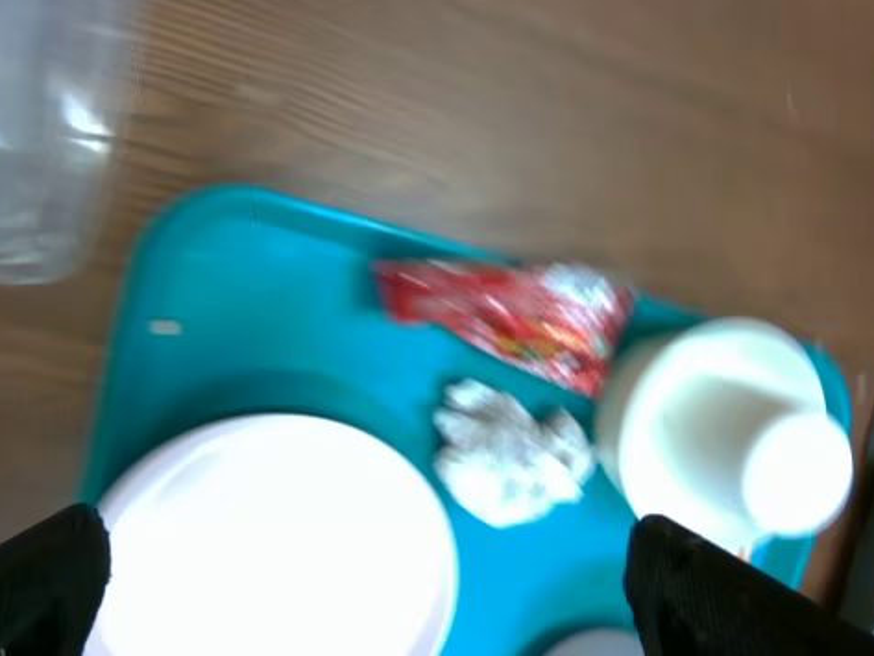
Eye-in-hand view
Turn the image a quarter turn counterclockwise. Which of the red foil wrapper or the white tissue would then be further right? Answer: the white tissue
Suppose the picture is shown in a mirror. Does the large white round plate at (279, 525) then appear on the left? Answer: no
